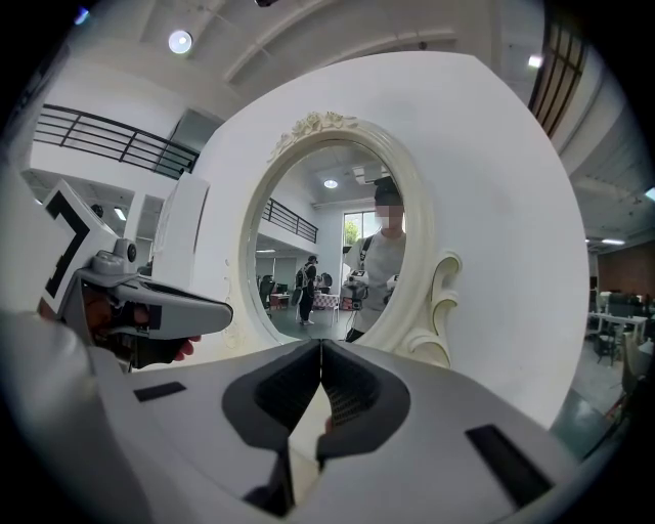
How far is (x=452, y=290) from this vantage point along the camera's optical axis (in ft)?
0.630

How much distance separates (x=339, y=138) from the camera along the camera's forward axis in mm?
333

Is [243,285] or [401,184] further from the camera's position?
[243,285]

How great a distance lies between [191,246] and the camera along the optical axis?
101.4 centimetres

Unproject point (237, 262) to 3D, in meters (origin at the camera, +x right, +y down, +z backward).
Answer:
(-0.266, -0.008, -0.437)

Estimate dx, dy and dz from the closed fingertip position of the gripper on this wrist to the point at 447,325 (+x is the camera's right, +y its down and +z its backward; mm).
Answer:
(196, 40, -84)

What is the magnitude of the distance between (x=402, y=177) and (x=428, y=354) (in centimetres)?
29.9

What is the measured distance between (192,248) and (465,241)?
5.033 feet

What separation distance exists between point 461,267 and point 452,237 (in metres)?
0.048

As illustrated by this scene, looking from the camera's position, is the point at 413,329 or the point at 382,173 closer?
the point at 413,329

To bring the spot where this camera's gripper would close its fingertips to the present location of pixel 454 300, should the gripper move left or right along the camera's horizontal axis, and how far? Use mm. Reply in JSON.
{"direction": "right", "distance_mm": 196}

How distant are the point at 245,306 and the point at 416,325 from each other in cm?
41.7

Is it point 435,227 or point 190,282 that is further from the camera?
point 190,282

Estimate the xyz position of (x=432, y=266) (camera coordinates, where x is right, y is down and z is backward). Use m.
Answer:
(0.159, 0.002, -0.201)

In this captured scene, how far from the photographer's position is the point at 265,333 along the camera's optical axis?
14.99 inches

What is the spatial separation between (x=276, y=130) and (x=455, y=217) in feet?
2.078

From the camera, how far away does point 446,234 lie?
204mm

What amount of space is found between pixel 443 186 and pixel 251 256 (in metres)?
0.527

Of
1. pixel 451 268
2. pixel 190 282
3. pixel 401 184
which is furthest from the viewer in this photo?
pixel 190 282

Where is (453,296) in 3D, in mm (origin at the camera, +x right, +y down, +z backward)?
(190, 46, -185)

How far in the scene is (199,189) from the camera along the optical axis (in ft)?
3.339

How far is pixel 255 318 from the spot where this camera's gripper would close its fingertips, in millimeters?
361

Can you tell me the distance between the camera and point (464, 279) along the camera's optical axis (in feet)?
0.615

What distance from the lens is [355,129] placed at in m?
0.288

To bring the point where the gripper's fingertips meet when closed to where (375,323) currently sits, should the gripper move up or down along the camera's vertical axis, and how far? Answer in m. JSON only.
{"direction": "down", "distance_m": 0.045}

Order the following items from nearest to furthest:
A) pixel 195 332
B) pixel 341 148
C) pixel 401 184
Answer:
pixel 195 332
pixel 401 184
pixel 341 148

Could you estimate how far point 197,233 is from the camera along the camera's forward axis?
104.2cm
